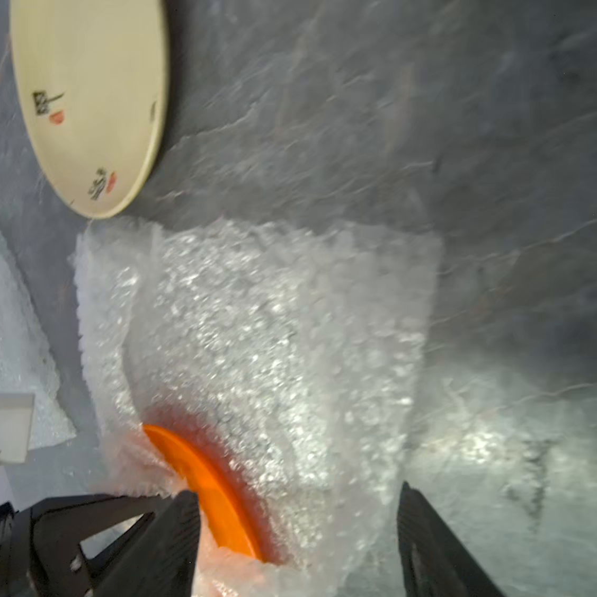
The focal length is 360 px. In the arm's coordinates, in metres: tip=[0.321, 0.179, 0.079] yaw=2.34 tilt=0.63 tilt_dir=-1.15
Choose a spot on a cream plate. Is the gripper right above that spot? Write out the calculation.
Cream plate: pixel (88, 47)
Where the gripper would land: (382, 408)
Offset right in the image ≈ -0.187 m
Offset up in the image ≈ 0.159 m
Image right, in the arm's axes = (cos(yaw), sin(yaw)) = (cos(2.34), sin(2.34)) = (-0.696, 0.718)
Image up, in the arm's axes = (-sin(yaw), cos(yaw)) = (-0.718, -0.696)
Move = offset right × image right + offset up × image up = -0.187 × (-0.696, 0.718) + 0.159 × (-0.718, -0.696) = (0.016, -0.245) m
Goal = tip + move = (0.321, 0.179) + (0.016, -0.245) = (0.337, -0.066) m
Distance to move = √(0.016² + (-0.245)²) = 0.246 m
Lined up (within 0.02 m)? 0.246 ≥ 0.02, so no
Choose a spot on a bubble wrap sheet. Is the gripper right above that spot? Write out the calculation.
Bubble wrap sheet: pixel (255, 332)
Where the gripper would land: (382, 408)
Offset right in the image ≈ -0.067 m
Offset up in the image ≈ 0.018 m
Image right, in the arm's axes = (cos(yaw), sin(yaw)) = (cos(2.34), sin(2.34)) = (-0.696, 0.718)
Image up, in the arm's axes = (-sin(yaw), cos(yaw)) = (-0.718, -0.696)
Move = offset right × image right + offset up × image up = -0.067 × (-0.696, 0.718) + 0.018 × (-0.718, -0.696) = (0.034, -0.061) m
Goal = tip + move = (0.321, 0.179) + (0.034, -0.061) = (0.355, 0.118) m
Distance to move = √(0.034² + (-0.061)²) = 0.070 m
Lined up (within 0.02 m)? 0.070 ≥ 0.02, so no
